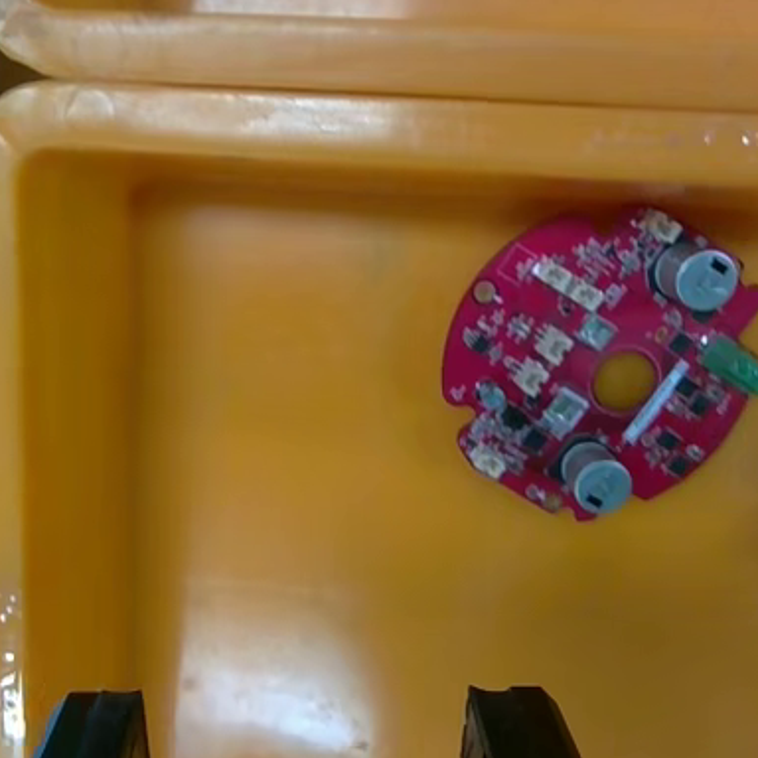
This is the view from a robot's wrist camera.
Query: Which of the two, the grey capacitor @ [595, 478] or the circuit board @ [528, 348], is wider in reality?
A. the circuit board
B. the grey capacitor
Result: A. the circuit board
Query: Relative to the grey capacitor @ [595, 478], is the circuit board @ [528, 348] up or down in the image?
A. down
B. up
Result: B. up
